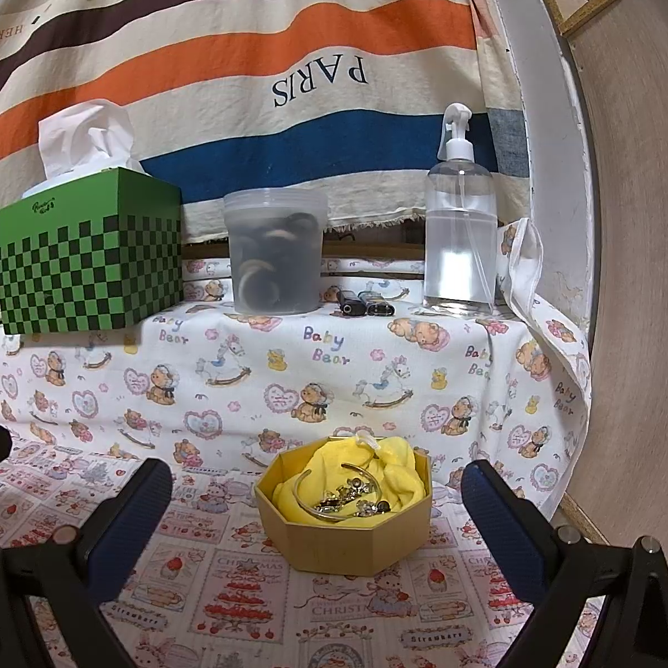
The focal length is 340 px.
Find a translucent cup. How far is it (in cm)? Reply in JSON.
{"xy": [275, 226], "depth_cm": 25.4}
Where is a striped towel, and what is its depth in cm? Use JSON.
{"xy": [241, 87], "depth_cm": 27.1}
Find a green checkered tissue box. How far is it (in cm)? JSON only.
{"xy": [89, 251], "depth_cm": 22.0}
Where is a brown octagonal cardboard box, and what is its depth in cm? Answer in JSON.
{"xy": [334, 551], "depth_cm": 17.7}
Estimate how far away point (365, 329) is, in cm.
25.7
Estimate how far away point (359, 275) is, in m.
0.361
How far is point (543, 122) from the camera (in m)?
0.241
